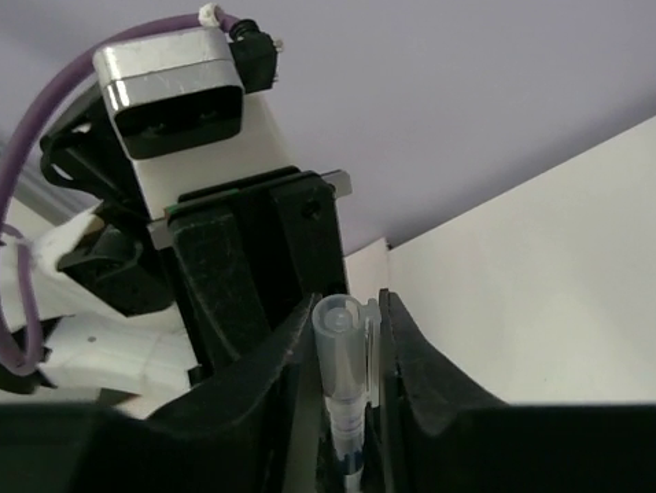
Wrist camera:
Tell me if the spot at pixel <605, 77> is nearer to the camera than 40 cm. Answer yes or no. no
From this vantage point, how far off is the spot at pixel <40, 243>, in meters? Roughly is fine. about 0.39 m
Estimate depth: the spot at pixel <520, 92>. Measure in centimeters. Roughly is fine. about 58 cm
